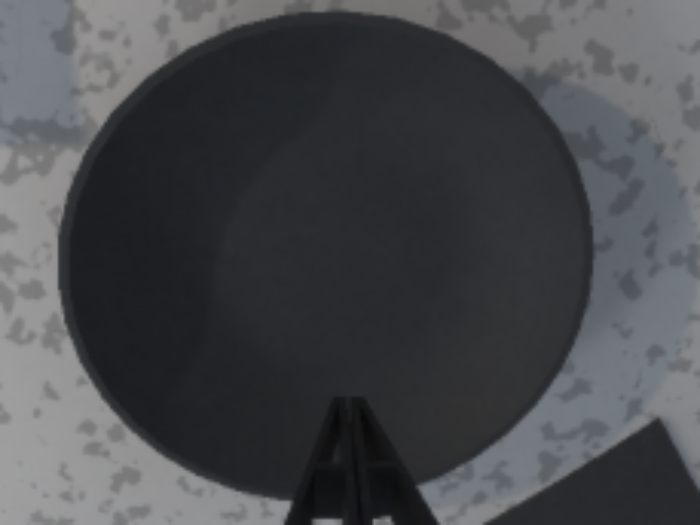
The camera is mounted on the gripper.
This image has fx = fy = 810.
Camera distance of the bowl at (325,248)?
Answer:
23.3 cm
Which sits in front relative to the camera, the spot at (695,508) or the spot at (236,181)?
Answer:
The spot at (236,181)
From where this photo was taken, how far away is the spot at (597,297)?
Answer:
25.2 cm
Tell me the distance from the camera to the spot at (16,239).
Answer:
22.8 cm
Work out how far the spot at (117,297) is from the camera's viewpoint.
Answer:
22.1 cm
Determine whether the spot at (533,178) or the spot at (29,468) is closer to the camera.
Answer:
The spot at (533,178)
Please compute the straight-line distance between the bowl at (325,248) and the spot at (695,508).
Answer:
18.6 cm
